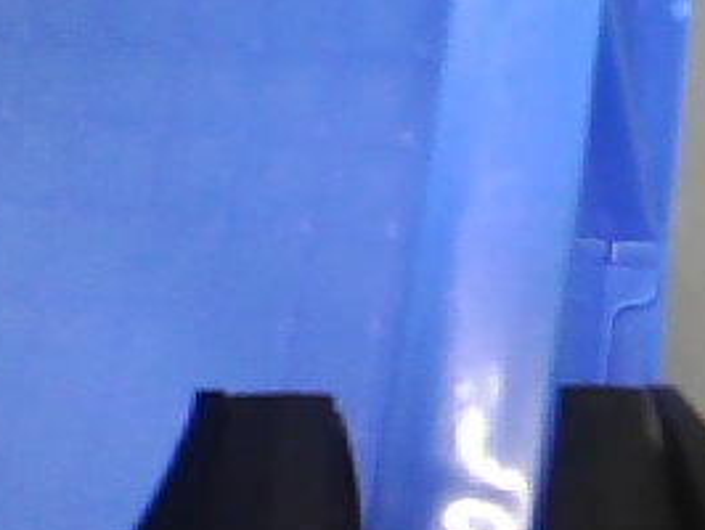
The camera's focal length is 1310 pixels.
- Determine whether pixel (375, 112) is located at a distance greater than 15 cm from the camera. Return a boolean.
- True
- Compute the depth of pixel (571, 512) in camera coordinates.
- Roughly 10.3 cm.
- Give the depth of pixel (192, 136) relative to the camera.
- Roughly 31.2 cm.
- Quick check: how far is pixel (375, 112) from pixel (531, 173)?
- Roughly 19.9 cm.
